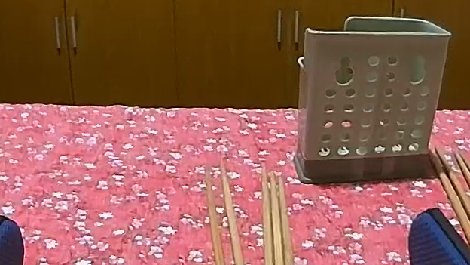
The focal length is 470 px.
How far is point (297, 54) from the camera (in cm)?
157.6
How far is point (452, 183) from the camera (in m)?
0.397
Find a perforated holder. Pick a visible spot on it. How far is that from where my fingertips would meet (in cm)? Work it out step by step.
Where the fingertips would meet: at (215, 204), depth ≈ 13.1 cm
Perforated holder: at (370, 78), depth ≈ 38.8 cm
Forward = object depth - fingertip depth = 38.8 - 13.1 = 25.7 cm
Right of the fingertips ≈ 13.3 cm
Down from the fingertips ≈ -3.9 cm
Distance = sqrt(forward^2 + right^2 + down^2) = sqrt(25.7^2 + 13.3^2 + (-3.9)^2) = 29.2 cm
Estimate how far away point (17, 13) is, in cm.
152.1
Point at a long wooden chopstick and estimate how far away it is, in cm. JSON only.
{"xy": [215, 231], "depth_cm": 34.6}
